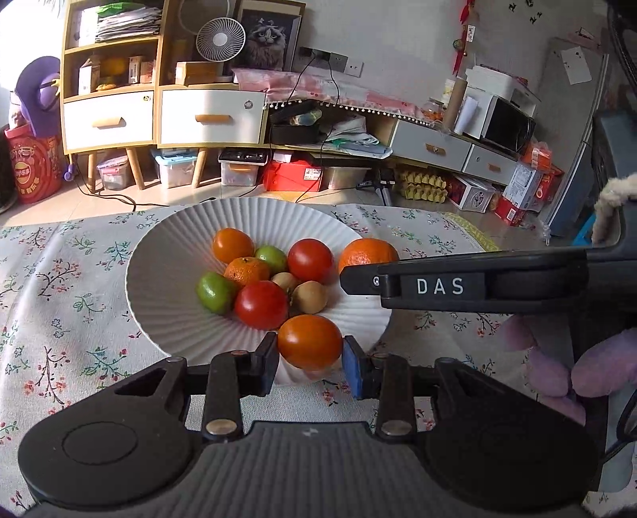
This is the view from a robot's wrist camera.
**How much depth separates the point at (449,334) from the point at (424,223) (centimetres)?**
16.5

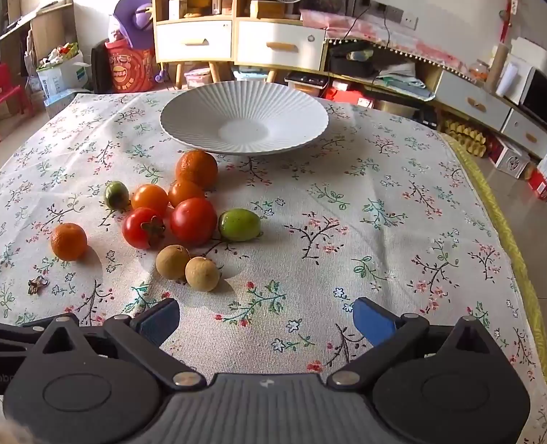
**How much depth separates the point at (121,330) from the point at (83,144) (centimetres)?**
24.4

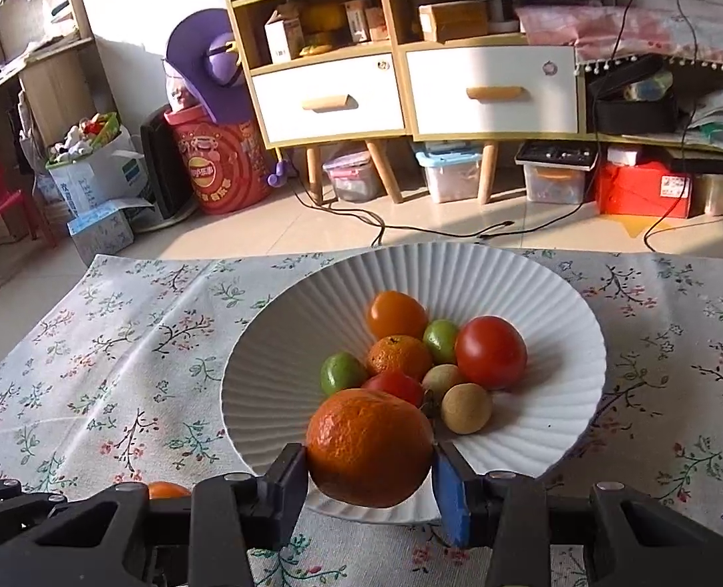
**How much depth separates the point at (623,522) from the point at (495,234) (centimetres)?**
98.7

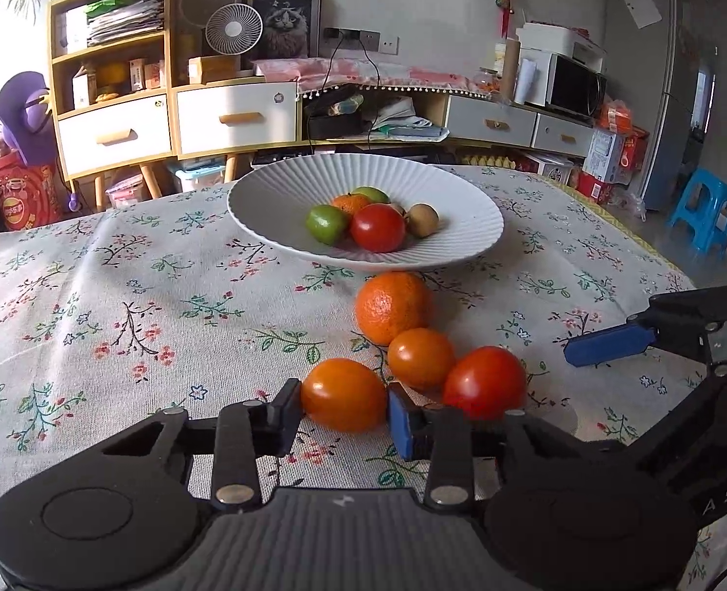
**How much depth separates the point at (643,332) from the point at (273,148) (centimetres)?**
91.9

